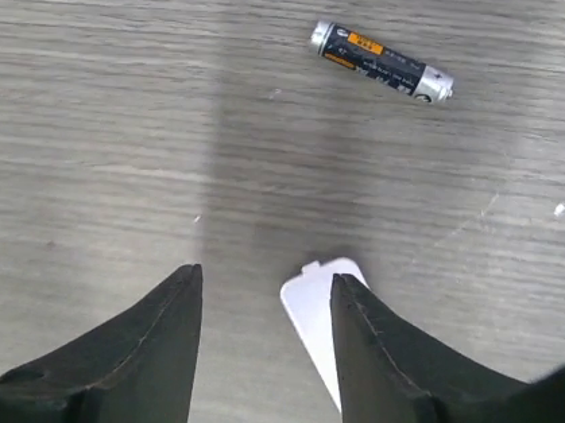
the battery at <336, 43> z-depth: 14.8 cm
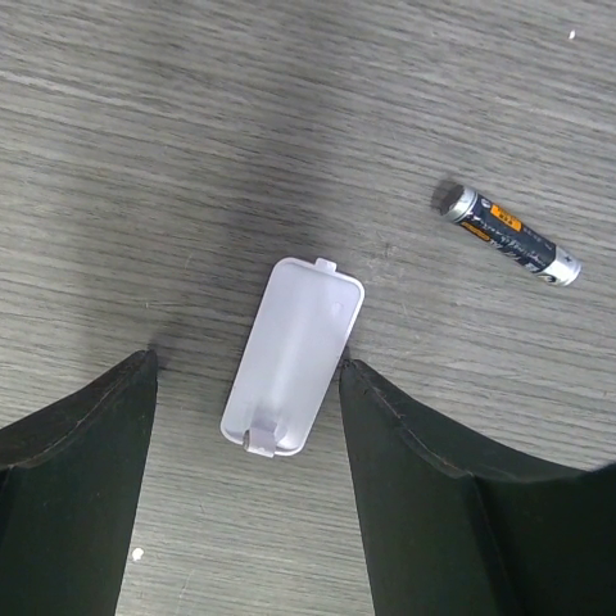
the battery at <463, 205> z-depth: 13.2 cm
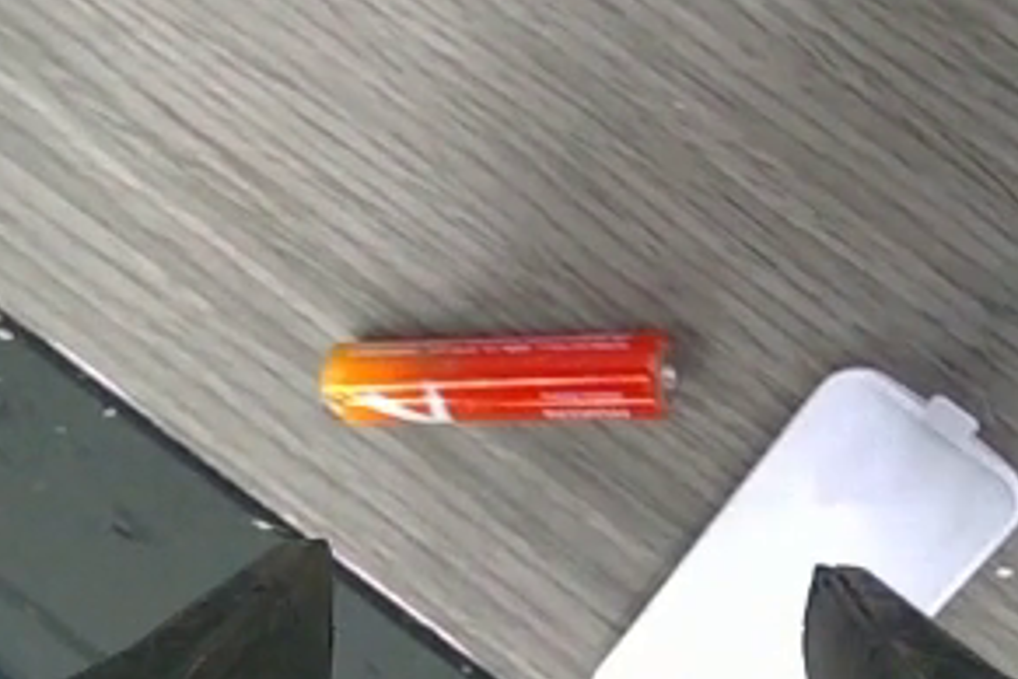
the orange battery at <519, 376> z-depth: 16.1 cm
